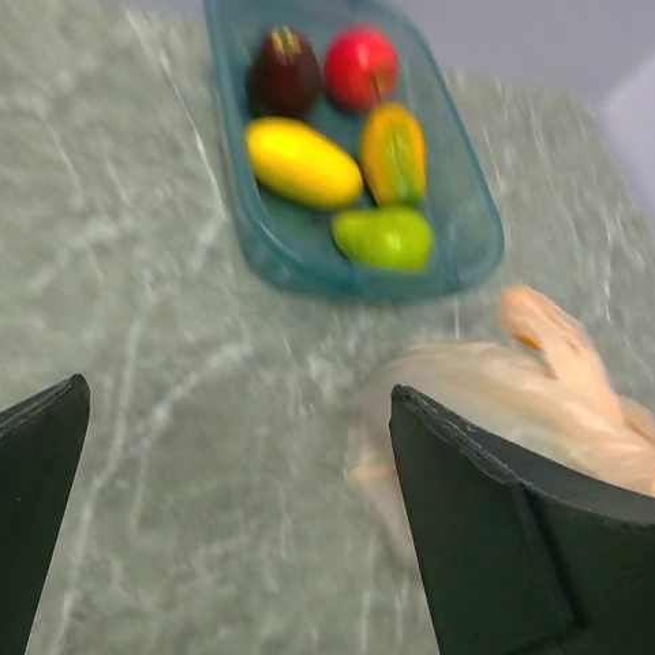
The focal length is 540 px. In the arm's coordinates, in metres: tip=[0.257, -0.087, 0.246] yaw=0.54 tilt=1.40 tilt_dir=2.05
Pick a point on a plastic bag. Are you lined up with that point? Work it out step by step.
Plastic bag: at (547, 399)
Spot straight below the gripper: (122, 525)
Error right in the image ~ 0.236 m
Error up in the image ~ 0.072 m
Image right, in the arm's axes = (cos(yaw), sin(yaw)) = (cos(0.54), sin(0.54)) = (0.858, 0.514)
Image up, in the arm's axes = (-sin(yaw), cos(yaw)) = (-0.514, 0.858)
Move = error right * image right + error up * image up = 0.236 * (0.858, 0.514) + 0.072 * (-0.514, 0.858) = (0.165, 0.183) m
New position = tip + move = (0.257, -0.087) + (0.165, 0.183) = (0.422, 0.096) m
Length of the move = sqrt(0.165**2 + 0.183**2) = 0.246 m
Lined up (within 0.02 m)? 0.246 >= 0.02, so no
